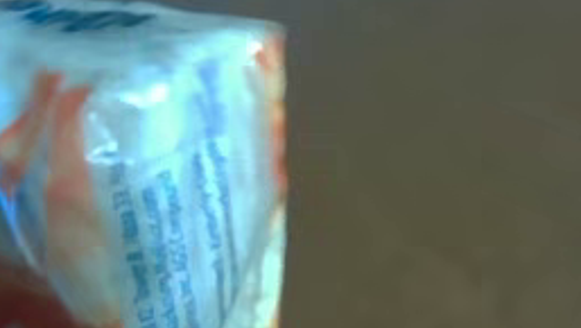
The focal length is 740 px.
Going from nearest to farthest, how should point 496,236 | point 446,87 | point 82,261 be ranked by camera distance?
1. point 82,261
2. point 446,87
3. point 496,236

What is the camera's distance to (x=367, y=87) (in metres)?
0.241

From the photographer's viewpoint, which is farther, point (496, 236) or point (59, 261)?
point (496, 236)

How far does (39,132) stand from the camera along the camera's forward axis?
72 mm

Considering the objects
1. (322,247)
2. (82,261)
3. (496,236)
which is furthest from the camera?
(322,247)

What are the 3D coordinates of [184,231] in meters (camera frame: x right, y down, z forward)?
(-0.012, 0.007, 0.079)

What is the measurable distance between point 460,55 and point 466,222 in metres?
0.069

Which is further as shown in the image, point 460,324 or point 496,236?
point 460,324

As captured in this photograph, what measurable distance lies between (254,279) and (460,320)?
232mm

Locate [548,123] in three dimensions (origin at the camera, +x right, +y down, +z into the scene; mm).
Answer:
(76, -12, 236)

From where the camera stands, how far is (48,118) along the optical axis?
0.072m

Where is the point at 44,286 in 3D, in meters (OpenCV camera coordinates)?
(-0.028, 0.014, 0.079)

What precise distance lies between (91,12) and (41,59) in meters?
0.014

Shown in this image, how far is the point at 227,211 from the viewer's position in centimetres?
8.4

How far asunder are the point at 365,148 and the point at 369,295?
0.078 meters

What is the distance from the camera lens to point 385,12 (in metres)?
0.223

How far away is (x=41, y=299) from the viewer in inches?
3.17

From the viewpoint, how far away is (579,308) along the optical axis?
0.936 feet

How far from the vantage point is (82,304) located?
0.075m

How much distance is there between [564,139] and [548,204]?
28mm

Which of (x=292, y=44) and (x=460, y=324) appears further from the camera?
(x=460, y=324)

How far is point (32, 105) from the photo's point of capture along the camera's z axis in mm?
73

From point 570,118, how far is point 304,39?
0.271 feet
